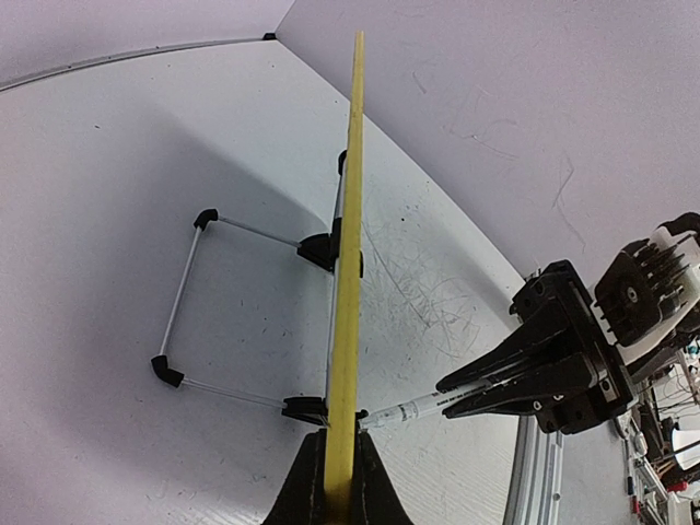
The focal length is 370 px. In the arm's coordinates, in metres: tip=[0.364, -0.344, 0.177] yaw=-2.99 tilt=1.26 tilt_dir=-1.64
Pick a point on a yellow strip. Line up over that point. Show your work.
Yellow strip: pixel (346, 343)
Spot straight below the gripper: (194, 485)
Error right in the picture ≈ -0.012 m, after correcting for the viewing angle (in raw pixels, the point is right of the landing spot)
Error up in the picture ≈ 0.019 m
Picture right, in the arm's axes = (cos(yaw), sin(yaw)) = (cos(-2.99), sin(-2.99)) = (-0.989, -0.151)
Picture up, in the arm's axes = (-sin(yaw), cos(yaw)) = (0.151, -0.989)
Move = error right × picture right + error up × picture up = -0.012 × (-0.989, -0.151) + 0.019 × (0.151, -0.989) = (0.015, -0.017) m
New position = tip + move = (0.364, -0.344) + (0.015, -0.017) = (0.379, -0.361) m
Distance to move = √(0.015² + (-0.017)²) = 0.023 m
Already lined up (within 0.02 m)? 0.023 ≥ 0.02, so no
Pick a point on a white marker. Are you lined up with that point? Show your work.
White marker: pixel (435, 401)
Spot straight below the gripper: (194, 485)
Error right in the picture ≈ 0.079 m
Error up in the picture ≈ 0.039 m
Picture right, in the arm's axes = (cos(yaw), sin(yaw)) = (cos(-2.99), sin(-2.99)) = (-0.989, -0.151)
Picture up, in the arm's axes = (-sin(yaw), cos(yaw)) = (0.151, -0.989)
Move = error right × picture right + error up × picture up = 0.079 × (-0.989, -0.151) + 0.039 × (0.151, -0.989) = (-0.072, -0.051) m
New position = tip + move = (0.364, -0.344) + (-0.072, -0.051) = (0.292, -0.395) m
Distance to move = √((-0.072)² + (-0.051)²) = 0.088 m
Lined up (within 0.02 m)? 0.088 ≥ 0.02, so no
